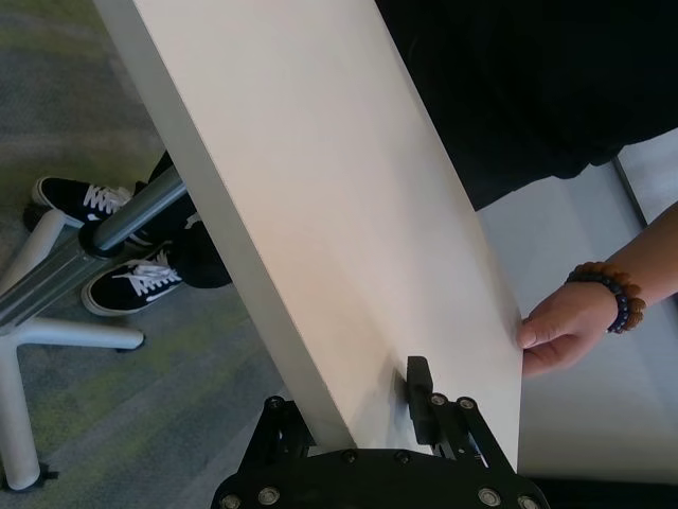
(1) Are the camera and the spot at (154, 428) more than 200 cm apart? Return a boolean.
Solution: False
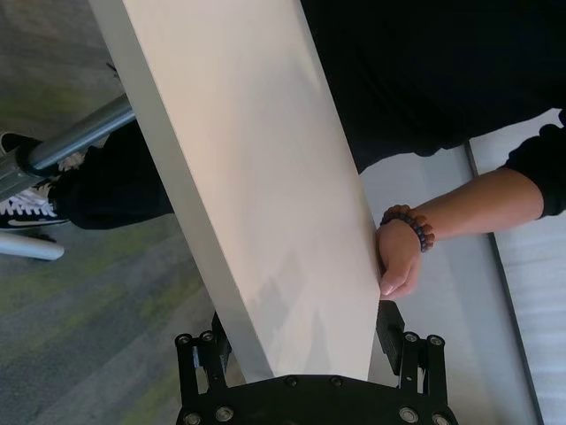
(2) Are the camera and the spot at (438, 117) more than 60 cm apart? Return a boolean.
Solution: False
